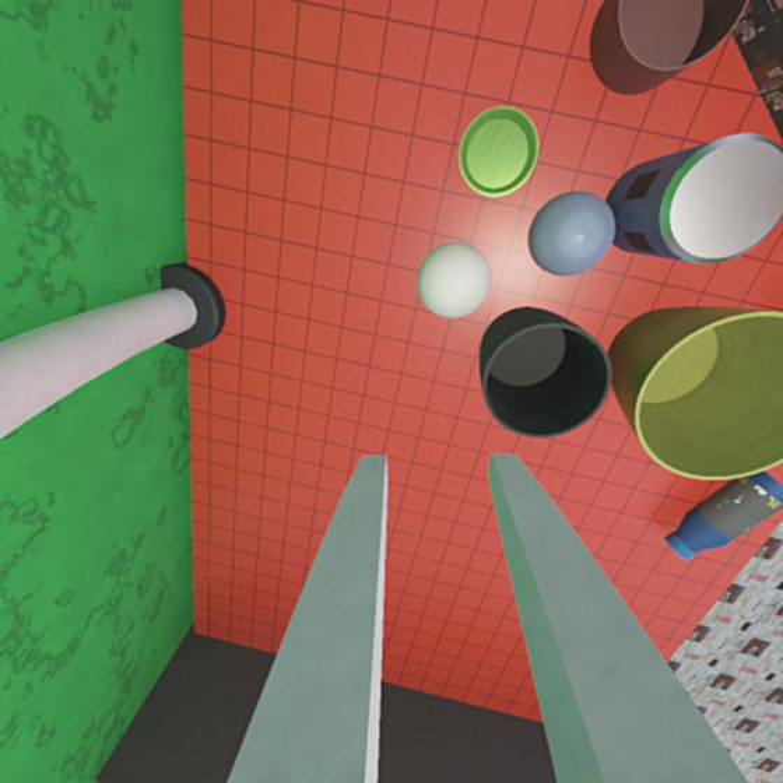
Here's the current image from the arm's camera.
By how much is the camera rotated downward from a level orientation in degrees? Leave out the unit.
66

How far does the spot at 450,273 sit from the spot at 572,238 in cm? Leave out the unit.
9

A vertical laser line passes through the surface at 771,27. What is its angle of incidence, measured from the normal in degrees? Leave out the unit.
90

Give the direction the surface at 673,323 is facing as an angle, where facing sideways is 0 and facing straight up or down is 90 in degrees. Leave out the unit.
8

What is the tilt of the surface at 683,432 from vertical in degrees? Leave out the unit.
10

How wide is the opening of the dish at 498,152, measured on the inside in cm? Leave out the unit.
6

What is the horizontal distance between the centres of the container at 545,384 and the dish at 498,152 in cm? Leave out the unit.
18

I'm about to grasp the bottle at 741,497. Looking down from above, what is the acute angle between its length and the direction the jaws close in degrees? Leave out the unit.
54

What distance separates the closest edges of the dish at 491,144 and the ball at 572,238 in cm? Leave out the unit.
3

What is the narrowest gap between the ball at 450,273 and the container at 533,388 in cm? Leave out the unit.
2

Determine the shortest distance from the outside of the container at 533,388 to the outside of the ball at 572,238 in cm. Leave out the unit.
3

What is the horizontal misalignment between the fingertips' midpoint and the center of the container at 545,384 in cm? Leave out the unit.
10

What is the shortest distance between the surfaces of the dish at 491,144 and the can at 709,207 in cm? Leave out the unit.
7

